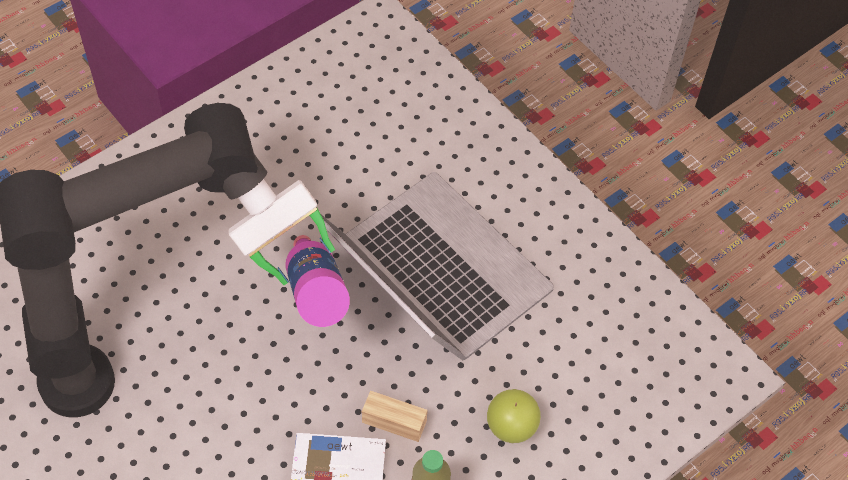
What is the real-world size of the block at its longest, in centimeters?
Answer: 10
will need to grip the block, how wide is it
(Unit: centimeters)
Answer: 5
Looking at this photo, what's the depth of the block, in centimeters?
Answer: 212
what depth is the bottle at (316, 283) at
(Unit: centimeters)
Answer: 193
